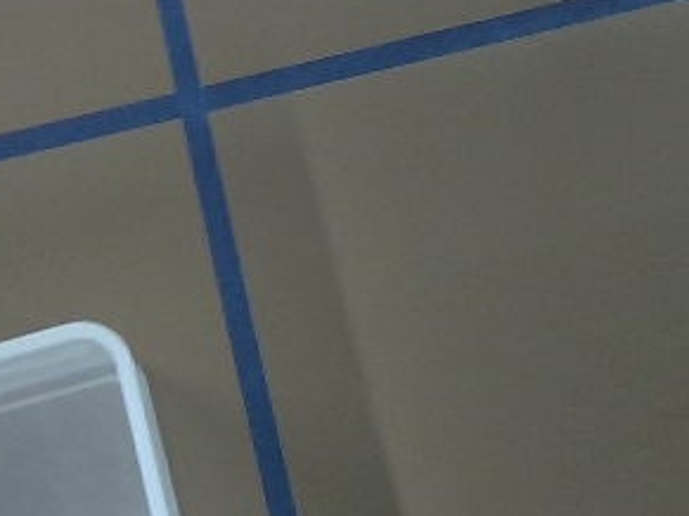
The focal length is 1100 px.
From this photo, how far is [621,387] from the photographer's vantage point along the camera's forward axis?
41.5 cm

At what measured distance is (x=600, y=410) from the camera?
1.358ft

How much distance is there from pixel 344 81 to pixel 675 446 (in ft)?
0.59

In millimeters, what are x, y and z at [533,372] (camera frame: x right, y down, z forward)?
(68, 42, 413)

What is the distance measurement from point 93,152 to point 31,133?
2.5 centimetres

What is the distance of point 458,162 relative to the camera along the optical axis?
0.42m

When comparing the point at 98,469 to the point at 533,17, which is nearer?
the point at 98,469

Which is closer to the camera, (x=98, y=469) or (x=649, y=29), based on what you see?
(x=98, y=469)

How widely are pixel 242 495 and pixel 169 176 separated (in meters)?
0.12

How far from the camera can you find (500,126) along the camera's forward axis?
42.0cm

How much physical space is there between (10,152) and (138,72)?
2.25 inches

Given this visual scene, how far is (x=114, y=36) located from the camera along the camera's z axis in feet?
1.35

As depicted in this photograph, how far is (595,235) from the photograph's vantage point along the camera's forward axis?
16.49 inches

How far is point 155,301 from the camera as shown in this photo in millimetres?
405

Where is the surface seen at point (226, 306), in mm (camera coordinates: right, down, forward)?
(-44, 18, 407)

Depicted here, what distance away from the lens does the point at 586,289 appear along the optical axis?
0.42 meters

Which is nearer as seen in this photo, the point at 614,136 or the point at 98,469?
the point at 98,469

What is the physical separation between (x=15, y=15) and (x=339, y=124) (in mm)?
131

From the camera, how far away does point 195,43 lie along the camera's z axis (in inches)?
16.28

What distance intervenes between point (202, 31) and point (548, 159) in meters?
0.14

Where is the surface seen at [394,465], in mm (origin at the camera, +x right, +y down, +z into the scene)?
(18, 75, 407)
